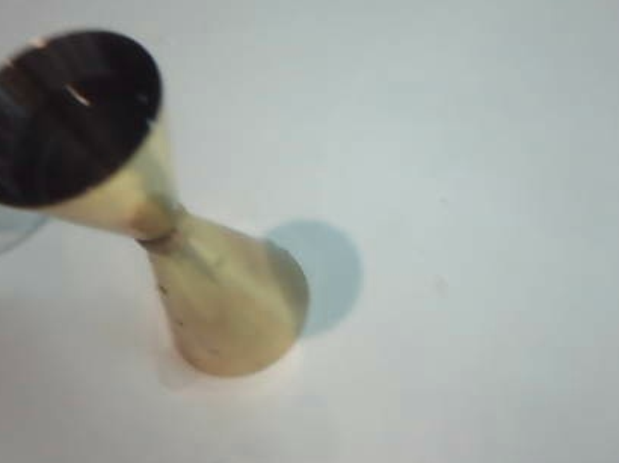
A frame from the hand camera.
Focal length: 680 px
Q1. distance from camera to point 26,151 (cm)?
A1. I'd estimate 14.8 centimetres.

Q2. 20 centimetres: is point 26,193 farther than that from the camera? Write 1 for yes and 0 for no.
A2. 0

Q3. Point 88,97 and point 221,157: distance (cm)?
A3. 12.2 centimetres or so.

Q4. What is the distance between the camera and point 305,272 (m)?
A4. It's about 0.245 metres away.

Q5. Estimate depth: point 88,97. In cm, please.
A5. Somewhere near 15.3 centimetres.

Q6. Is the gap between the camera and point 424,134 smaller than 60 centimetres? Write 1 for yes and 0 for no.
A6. 1

